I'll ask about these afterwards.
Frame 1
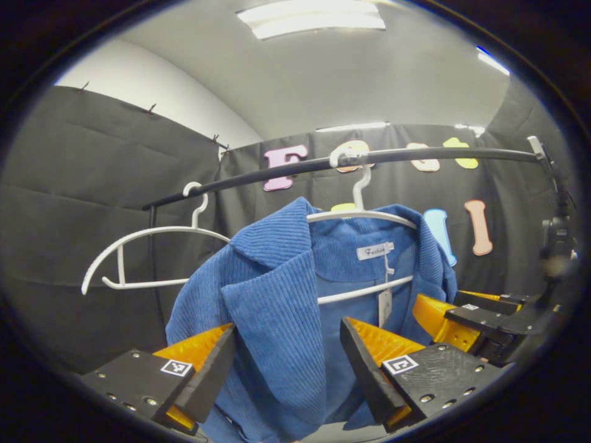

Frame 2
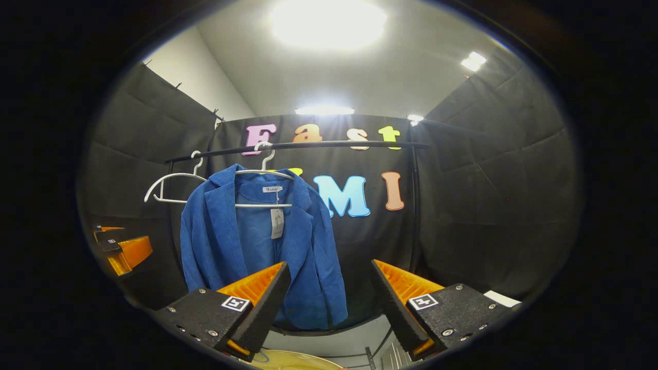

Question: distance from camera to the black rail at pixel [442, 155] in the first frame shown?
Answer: about 194 mm

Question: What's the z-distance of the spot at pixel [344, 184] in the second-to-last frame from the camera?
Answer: about 1002 mm

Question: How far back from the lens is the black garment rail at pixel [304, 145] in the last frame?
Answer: about 408 mm

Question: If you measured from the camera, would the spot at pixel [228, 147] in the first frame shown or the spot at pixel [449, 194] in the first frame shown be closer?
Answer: the spot at pixel [449, 194] in the first frame shown

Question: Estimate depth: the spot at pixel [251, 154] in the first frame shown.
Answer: about 1268 mm

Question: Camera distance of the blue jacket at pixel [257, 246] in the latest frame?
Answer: about 368 mm

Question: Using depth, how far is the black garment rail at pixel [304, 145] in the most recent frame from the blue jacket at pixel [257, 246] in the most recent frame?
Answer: about 320 mm

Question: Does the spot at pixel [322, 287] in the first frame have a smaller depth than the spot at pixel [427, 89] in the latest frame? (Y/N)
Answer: Y

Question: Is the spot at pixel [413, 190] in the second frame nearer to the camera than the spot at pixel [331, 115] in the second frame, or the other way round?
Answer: the spot at pixel [413, 190] in the second frame

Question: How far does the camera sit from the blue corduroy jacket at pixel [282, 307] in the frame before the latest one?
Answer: about 126 mm

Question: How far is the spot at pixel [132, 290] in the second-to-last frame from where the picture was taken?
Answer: about 633 mm

